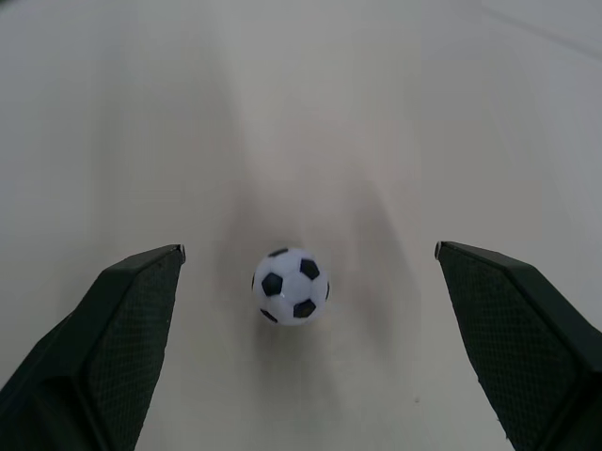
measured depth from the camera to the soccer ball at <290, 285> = 11.6 cm
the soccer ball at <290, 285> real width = 2.4 cm
